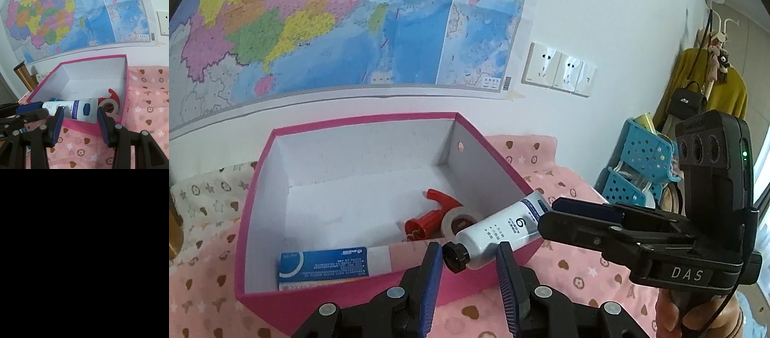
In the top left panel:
1. Depth order question: does the open pink cardboard box at <94, 129> come after the spot at pixel <39, 80> going away from the camera? True or false?
False.
2. For this image, determine the depth of the spot at pixel <95, 86>. In m, please.
0.378 metres.
3. How much more distant than the spot at pixel <143, 39> is the spot at pixel <73, 94>? In m, please.
0.137 metres.
4. What depth would a depth sensor at the camera report for the spot at pixel <102, 62>? In m, please.
0.342 metres.
5. What's the distance from my viewpoint to the spot at pixel <108, 91>? In m, please.
0.334 metres.
6. what depth is the spot at pixel <53, 16> at
In m, please.
0.314 metres.
